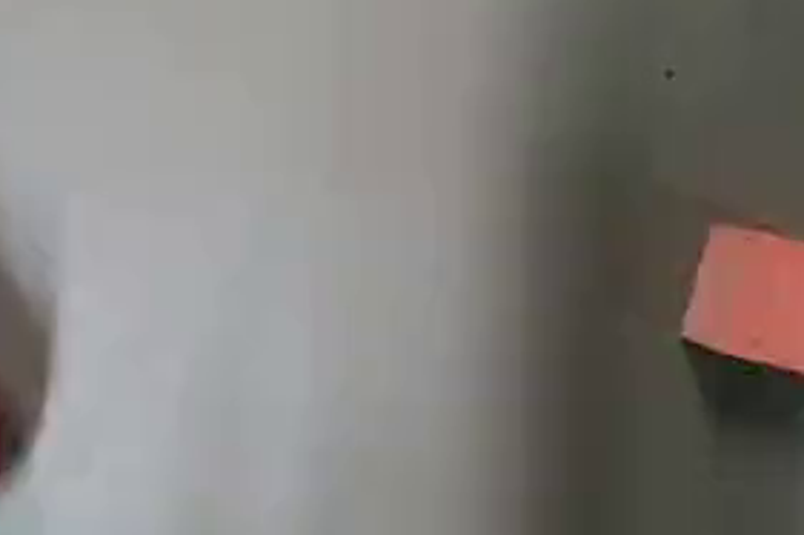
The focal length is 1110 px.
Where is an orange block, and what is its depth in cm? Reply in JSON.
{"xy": [773, 301], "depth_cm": 54.8}
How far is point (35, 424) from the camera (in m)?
0.616
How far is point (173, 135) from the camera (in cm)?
59.2
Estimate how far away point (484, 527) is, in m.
0.627
